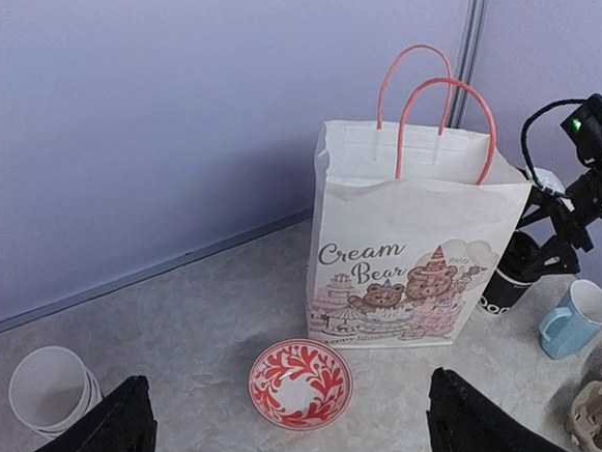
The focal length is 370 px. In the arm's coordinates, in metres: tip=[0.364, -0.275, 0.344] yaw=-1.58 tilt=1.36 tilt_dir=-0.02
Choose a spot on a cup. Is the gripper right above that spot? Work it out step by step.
Cup: pixel (53, 390)
Where the gripper would land: below the image
Error right in the image: about -0.232 m
Error up in the image: about 0.076 m
Image right, in the arm's axes = (cos(yaw), sin(yaw)) = (cos(-1.58), sin(-1.58)) = (-0.009, -1.000)
Image up, in the arm's axes = (-sin(yaw), cos(yaw)) = (1.000, -0.009)
Move = error right * image right + error up * image up = -0.232 * (-0.009, -1.000) + 0.076 * (1.000, -0.009) = (0.078, 0.231) m
Target = tip + move = (0.364, -0.275) + (0.078, 0.231) = (0.442, -0.044) m
Length of the move = sqrt(0.078^2 + 0.231^2) = 0.244 m
Lined up (within 0.02 m)? 0.244 >= 0.02, so no
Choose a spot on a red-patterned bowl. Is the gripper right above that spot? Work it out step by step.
Red-patterned bowl: pixel (299, 380)
Where the gripper would land: below the image
Error right in the image: about 0.024 m
Error up in the image: about 0.158 m
Image right, in the arm's axes = (cos(yaw), sin(yaw)) = (cos(-1.58), sin(-1.58)) = (-0.009, -1.000)
Image up, in the arm's axes = (-sin(yaw), cos(yaw)) = (1.000, -0.009)
Move = error right * image right + error up * image up = 0.024 * (-0.009, -1.000) + 0.158 * (1.000, -0.009) = (0.158, -0.025) m
Target = tip + move = (0.364, -0.275) + (0.158, -0.025) = (0.522, -0.300) m
Length of the move = sqrt(0.158^2 + (-0.025)^2) = 0.160 m
Lined up (within 0.02 m)? 0.160 >= 0.02, so no
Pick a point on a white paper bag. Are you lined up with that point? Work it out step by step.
White paper bag: pixel (407, 250)
Where the gripper would land: below the image
Error right in the image: about 0.122 m
Error up in the image: about 0.205 m
Image right, in the arm's axes = (cos(yaw), sin(yaw)) = (cos(-1.58), sin(-1.58)) = (-0.009, -1.000)
Image up, in the arm's axes = (-sin(yaw), cos(yaw)) = (1.000, -0.009)
Move = error right * image right + error up * image up = 0.122 * (-0.009, -1.000) + 0.205 * (1.000, -0.009) = (0.204, -0.124) m
Target = tip + move = (0.364, -0.275) + (0.204, -0.124) = (0.568, -0.399) m
Length of the move = sqrt(0.204^2 + (-0.124)^2) = 0.239 m
Lined up (within 0.02 m)? 0.239 >= 0.02, so no
